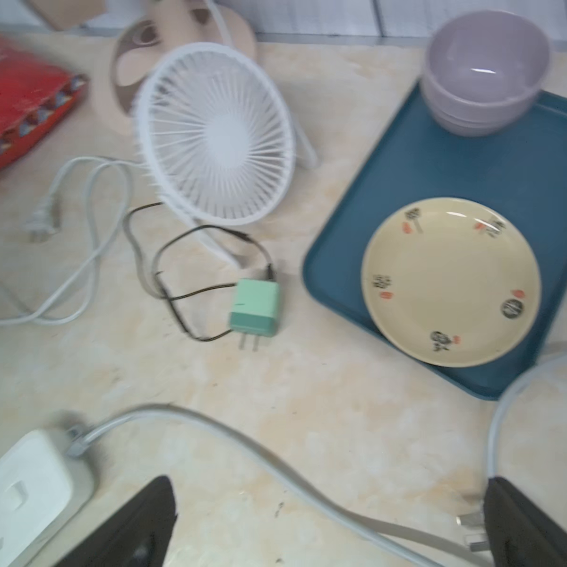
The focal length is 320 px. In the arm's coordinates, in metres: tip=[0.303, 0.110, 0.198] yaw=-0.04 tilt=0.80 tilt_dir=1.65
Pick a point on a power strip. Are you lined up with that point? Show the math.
Power strip: pixel (29, 494)
Spot straight below the gripper: (357, 433)
Error right in the picture ~ -0.264 m
Error up in the picture ~ -0.047 m
Picture right, in the arm's axes = (cos(yaw), sin(yaw)) = (cos(-0.04), sin(-0.04)) = (0.999, -0.040)
Picture up, in the arm's axes = (-sin(yaw), cos(yaw)) = (0.040, 0.999)
Move = error right * picture right + error up * picture up = -0.264 * (0.999, -0.040) + (-0.047) * (0.040, 0.999) = (-0.266, -0.036) m
Target = tip + move = (0.303, 0.110) + (-0.266, -0.036) = (0.037, 0.074) m
Distance to move = sqrt((-0.266)**2 + (-0.036)**2) = 0.268 m
Lined up (within 0.02 m)? 0.268 >= 0.02, so no
